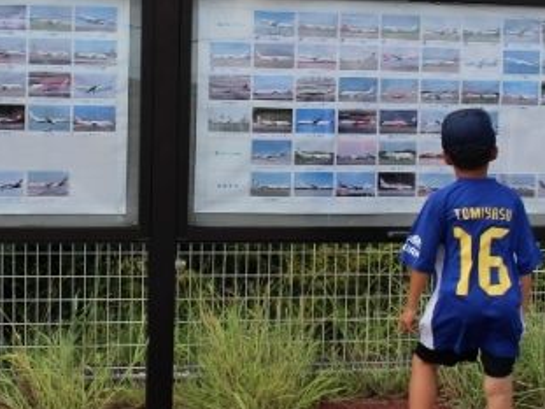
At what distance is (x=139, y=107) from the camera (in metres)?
5.39

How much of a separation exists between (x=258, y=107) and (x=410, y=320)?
1.26 m

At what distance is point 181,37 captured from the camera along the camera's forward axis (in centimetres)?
535

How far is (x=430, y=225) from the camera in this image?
16.1 ft

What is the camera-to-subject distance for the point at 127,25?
5361 mm

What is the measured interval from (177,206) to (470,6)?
1.73 metres

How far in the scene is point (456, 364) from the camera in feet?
17.7

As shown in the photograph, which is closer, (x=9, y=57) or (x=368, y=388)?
(x=9, y=57)

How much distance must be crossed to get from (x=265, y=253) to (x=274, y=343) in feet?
3.94

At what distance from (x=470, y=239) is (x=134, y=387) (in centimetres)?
222

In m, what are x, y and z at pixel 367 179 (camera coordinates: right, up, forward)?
(0.45, 0.12, 5.71)

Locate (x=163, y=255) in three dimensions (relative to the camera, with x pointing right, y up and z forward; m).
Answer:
(-0.50, -0.24, 5.46)

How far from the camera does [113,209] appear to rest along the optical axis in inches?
215

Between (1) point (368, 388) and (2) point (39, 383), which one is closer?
(2) point (39, 383)

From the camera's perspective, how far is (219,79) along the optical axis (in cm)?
546

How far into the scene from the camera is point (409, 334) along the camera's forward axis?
22.6ft

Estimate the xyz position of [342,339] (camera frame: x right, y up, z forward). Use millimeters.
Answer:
(400, -774, 6878)

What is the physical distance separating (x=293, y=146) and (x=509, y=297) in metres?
1.29

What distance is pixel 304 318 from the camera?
21.8ft

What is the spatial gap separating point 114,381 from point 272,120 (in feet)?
5.62

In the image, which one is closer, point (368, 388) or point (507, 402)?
point (507, 402)
